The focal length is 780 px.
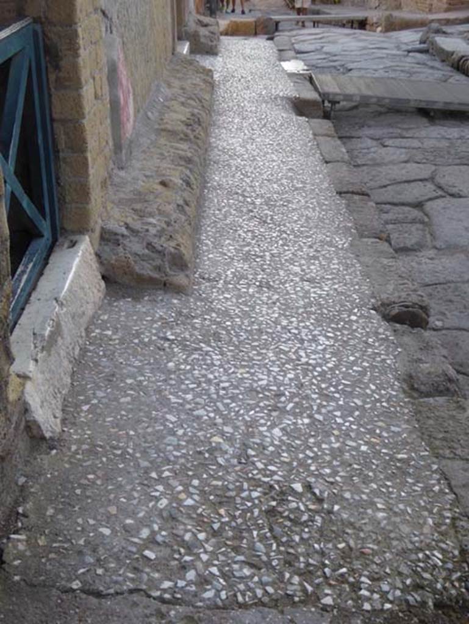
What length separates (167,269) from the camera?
2.84 metres

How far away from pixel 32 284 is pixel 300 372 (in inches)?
33.7

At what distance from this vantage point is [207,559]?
1.66 m

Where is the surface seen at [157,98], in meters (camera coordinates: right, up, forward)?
(-0.47, 1.31, 4.79)

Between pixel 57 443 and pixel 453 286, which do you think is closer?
pixel 57 443

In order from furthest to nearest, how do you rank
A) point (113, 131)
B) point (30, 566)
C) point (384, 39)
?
point (384, 39) > point (113, 131) > point (30, 566)

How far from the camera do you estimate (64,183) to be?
2609mm

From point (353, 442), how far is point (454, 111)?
5.41m

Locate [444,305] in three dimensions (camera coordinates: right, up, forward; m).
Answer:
(0.96, 0.03, 3.55)

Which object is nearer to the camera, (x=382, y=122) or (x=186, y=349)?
(x=186, y=349)

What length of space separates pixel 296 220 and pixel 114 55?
112 cm

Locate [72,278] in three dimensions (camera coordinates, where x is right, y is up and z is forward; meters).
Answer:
(-0.50, 0.10, 2.41)

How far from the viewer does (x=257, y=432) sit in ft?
6.76

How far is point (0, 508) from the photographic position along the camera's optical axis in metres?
1.67

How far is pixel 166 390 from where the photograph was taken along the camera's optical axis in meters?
2.21

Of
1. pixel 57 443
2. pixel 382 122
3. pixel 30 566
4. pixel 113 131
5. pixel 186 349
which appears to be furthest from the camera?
pixel 382 122

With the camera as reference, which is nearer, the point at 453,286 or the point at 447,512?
the point at 447,512

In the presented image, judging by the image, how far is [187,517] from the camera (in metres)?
1.76

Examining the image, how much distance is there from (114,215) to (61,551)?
1.56m

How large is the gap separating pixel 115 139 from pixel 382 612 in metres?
2.30

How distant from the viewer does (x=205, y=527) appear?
1735 millimetres

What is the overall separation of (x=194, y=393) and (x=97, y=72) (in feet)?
4.26

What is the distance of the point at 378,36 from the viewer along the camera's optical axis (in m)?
11.1
